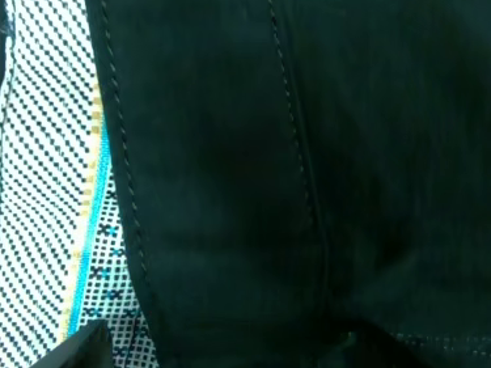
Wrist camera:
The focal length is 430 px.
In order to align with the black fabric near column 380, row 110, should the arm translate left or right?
right
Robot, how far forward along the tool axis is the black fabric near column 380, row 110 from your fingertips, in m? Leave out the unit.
0.034
